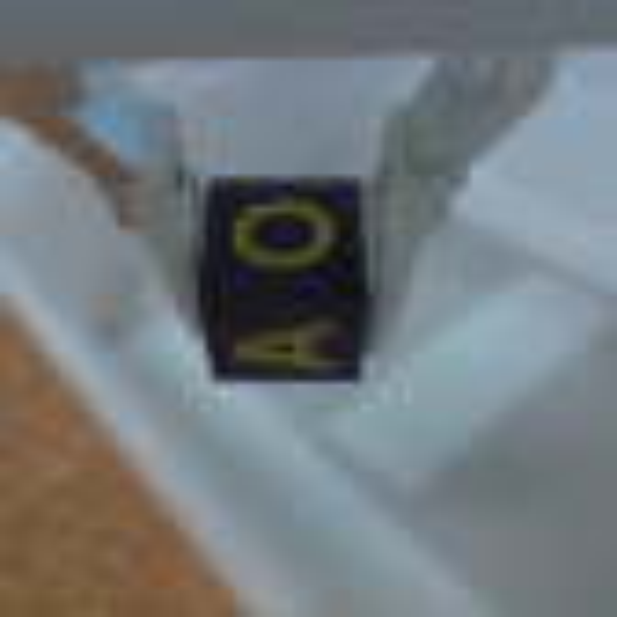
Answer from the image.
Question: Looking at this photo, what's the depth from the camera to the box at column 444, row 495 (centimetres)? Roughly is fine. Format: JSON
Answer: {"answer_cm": 29}

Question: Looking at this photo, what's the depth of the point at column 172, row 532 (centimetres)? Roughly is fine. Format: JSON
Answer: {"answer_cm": 30}

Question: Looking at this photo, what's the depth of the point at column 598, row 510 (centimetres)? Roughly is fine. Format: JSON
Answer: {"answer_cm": 27}

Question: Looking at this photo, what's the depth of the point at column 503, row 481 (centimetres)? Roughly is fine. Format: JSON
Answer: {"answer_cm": 29}

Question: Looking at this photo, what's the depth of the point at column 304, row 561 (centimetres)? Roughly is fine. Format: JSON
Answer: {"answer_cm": 27}

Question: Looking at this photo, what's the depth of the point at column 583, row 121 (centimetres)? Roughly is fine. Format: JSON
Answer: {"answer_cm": 38}

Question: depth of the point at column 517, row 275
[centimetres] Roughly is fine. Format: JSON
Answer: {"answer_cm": 37}

